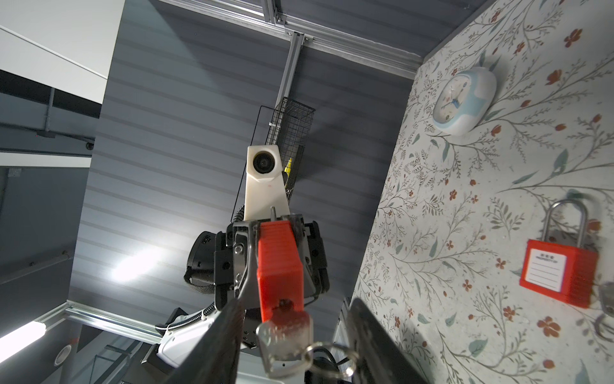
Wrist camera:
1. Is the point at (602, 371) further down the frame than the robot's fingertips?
Yes.
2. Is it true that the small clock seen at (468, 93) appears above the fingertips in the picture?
Yes.
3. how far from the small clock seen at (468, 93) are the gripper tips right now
I estimate 401 mm.
